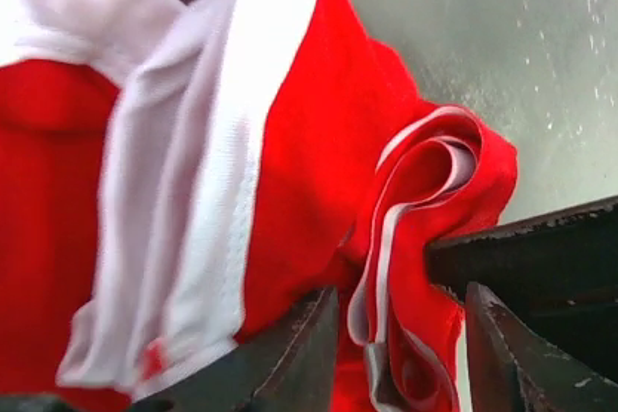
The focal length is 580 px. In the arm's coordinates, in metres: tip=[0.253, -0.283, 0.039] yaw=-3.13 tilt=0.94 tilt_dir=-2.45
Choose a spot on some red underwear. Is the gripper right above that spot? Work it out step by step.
Red underwear: pixel (0, 196)
Spot straight below the gripper: (396, 300)
Offset right in the picture ≈ -0.078 m
Offset up in the picture ≈ 0.042 m
Picture right, in the arm's axes = (cos(yaw), sin(yaw)) = (cos(-3.13), sin(-3.13)) = (-1.000, -0.012)
Picture up, in the arm's axes = (-sin(yaw), cos(yaw)) = (0.012, -1.000)
Move = offset right × picture right + offset up × picture up = -0.078 × (-1.000, -0.012) + 0.042 × (0.012, -1.000) = (0.079, -0.041) m
Goal = tip + move = (0.253, -0.283) + (0.079, -0.041) = (0.332, -0.324) m
Length of the move = √(0.079² + (-0.041)²) = 0.089 m
Lined up (within 0.02 m)? 0.089 ≥ 0.02, so no
